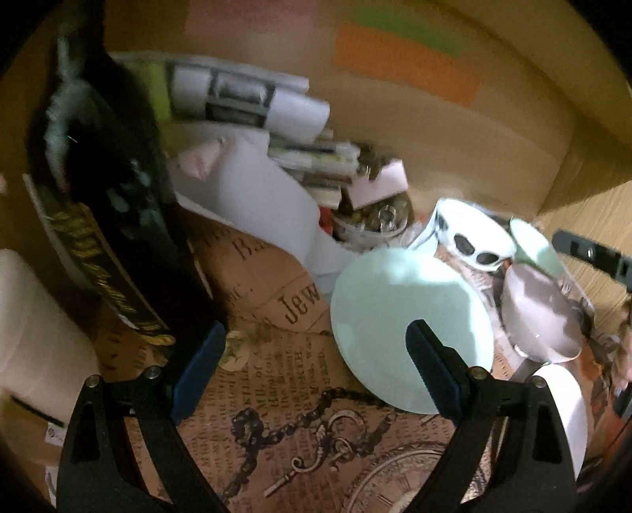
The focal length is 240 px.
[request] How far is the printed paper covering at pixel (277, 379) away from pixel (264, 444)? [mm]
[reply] 54
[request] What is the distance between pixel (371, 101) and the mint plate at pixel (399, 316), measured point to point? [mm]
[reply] 247
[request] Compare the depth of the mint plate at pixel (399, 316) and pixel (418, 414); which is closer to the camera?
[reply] pixel (418, 414)
